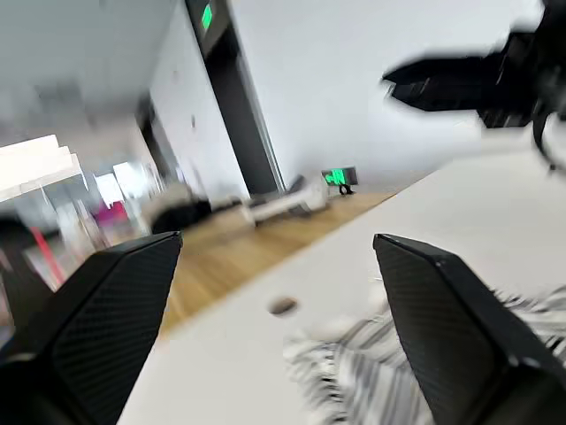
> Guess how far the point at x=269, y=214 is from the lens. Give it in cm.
approx. 82.2 cm
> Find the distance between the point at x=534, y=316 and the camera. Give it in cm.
approx. 26.0 cm
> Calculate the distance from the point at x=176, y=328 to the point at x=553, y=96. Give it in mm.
approx. 489 mm
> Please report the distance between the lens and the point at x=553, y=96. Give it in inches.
approx. 6.6 in
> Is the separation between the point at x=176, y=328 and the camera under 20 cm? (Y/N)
N
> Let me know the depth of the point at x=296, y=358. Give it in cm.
approx. 29.6 cm
